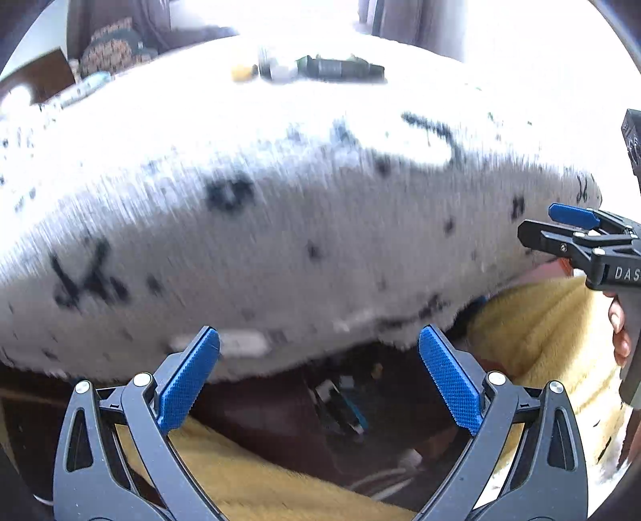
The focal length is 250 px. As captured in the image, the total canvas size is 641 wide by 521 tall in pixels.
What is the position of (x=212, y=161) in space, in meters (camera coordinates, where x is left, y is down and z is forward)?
(0.074, -0.066, 0.147)

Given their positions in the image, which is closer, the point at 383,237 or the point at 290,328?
the point at 383,237

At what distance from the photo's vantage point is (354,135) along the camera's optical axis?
0.544 ft

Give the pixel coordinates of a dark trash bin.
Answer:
[361, 405]

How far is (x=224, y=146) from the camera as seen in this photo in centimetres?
15.5

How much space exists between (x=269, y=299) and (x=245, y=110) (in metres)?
0.170

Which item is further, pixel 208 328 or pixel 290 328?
pixel 290 328

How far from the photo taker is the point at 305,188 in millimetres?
144

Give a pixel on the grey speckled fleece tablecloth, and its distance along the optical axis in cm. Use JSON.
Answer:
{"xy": [280, 225], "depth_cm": 14.3}

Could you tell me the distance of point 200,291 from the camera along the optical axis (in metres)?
0.142

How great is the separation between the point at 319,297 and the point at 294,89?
0.750 feet

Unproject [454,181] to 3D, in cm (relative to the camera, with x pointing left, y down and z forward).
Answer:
(-10.3, -5.9, 16.5)

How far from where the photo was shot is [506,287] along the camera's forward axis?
39.4 cm

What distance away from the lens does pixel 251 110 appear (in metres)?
0.190

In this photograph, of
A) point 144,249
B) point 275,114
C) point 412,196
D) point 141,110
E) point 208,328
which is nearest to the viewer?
point 208,328

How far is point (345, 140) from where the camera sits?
162 millimetres

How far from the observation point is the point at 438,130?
187mm

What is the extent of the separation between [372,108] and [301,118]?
71 mm

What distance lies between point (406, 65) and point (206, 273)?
24.41 inches
